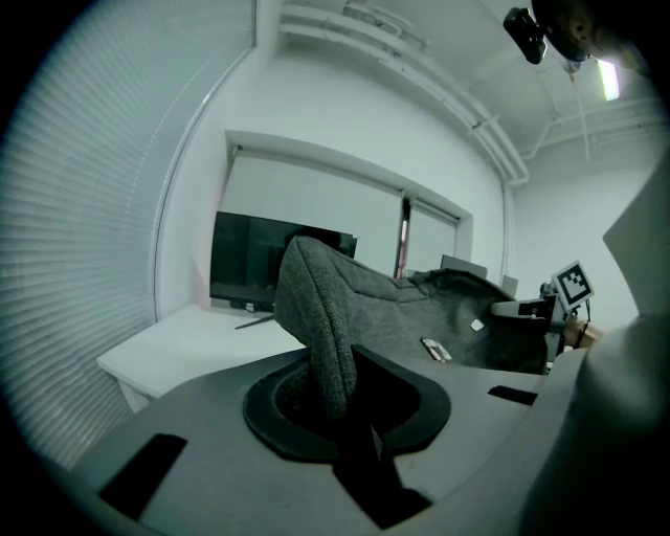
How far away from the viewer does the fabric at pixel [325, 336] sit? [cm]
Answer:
8.6 cm
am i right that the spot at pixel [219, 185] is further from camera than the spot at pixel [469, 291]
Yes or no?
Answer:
yes
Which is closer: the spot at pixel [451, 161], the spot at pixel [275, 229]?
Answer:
the spot at pixel [275, 229]
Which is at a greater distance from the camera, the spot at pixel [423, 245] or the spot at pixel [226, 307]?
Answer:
the spot at pixel [423, 245]
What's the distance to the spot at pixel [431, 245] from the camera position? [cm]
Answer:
137.8 cm
